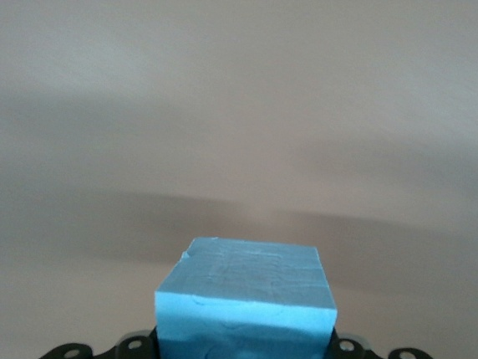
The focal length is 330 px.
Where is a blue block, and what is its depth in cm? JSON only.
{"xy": [246, 309], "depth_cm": 11.3}
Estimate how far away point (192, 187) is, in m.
0.26
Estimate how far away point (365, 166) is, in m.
0.25
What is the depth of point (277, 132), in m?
0.24
